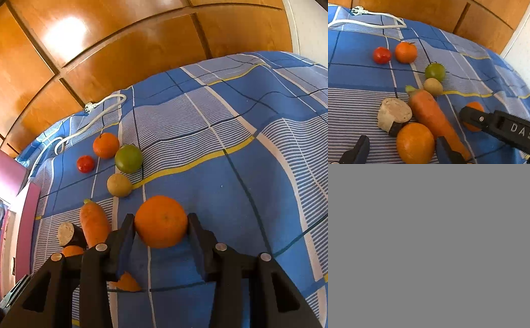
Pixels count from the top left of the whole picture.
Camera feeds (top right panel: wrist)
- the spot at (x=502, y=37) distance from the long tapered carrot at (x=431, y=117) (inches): 28.1
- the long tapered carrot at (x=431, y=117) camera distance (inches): 5.6
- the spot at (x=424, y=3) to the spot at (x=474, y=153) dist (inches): 17.7
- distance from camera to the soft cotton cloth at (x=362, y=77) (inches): 6.7
